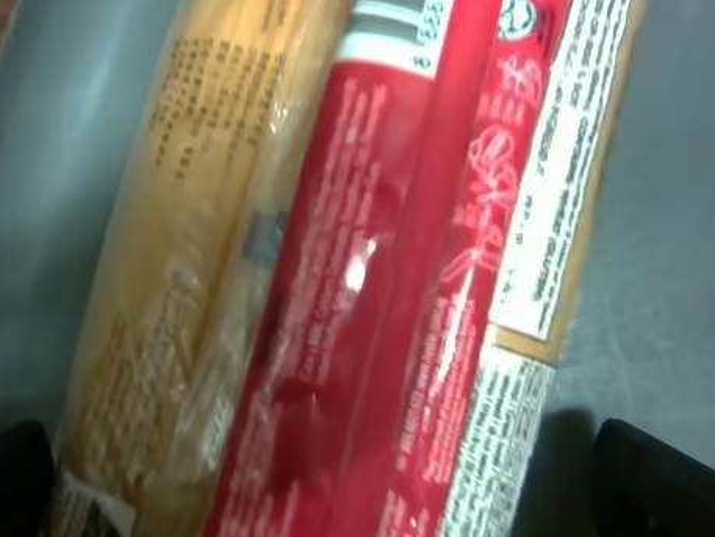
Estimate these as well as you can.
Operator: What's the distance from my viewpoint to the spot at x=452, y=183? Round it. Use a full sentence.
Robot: The spot at x=452, y=183 appears at a camera distance of 3 in.
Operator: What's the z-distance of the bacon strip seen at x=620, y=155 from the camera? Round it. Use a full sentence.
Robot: This image doesn't seem to have a bacon strip in it.
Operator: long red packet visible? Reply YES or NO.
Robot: YES
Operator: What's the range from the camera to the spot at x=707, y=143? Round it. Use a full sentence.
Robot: Looking through the camera, the spot at x=707, y=143 is about 4 in away.
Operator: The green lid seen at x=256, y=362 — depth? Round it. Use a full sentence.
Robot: No green lid in view, so I can't say.
